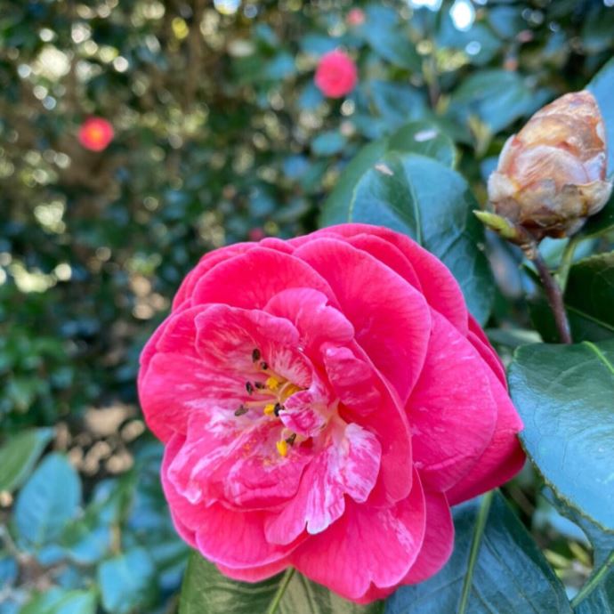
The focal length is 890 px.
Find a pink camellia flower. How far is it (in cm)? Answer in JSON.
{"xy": [326, 408], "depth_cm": 18.9}
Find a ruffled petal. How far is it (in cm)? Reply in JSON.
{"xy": [449, 408], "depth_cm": 17.5}
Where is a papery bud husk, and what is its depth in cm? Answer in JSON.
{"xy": [554, 168], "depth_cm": 19.7}
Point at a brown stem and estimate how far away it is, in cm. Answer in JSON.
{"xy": [553, 297], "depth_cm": 20.8}
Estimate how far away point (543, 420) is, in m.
0.179
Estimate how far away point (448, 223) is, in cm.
23.0
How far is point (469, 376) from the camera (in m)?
0.174
